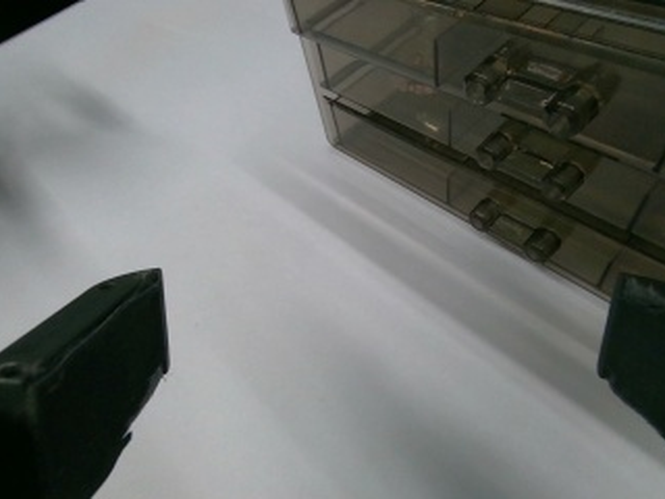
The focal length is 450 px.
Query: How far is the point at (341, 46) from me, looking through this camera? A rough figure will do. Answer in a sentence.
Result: The distance from the camera to the point at (341, 46) is 18 centimetres.
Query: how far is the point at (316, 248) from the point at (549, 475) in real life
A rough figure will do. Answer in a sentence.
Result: Going straight from the point at (549, 475) to the point at (316, 248) covers 13 centimetres.
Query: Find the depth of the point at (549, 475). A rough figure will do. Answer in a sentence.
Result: In camera coordinates, the point at (549, 475) has a depth of 14 centimetres.
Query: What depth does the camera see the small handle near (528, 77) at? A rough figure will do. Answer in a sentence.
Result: The distance between the lens and the small handle near (528, 77) is 13 centimetres.
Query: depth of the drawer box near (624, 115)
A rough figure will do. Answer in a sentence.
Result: From the viewpoint of this photo, the drawer box near (624, 115) is 12 centimetres away.
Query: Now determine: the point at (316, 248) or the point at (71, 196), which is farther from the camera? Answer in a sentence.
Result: Seen from the camera, of the point at (316, 248) and the point at (71, 196) the further one is the point at (71, 196).
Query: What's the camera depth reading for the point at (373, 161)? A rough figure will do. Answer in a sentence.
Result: The depth of the point at (373, 161) is 23 centimetres.
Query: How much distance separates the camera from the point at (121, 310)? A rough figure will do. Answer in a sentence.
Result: In camera coordinates, the point at (121, 310) has a depth of 7 centimetres.
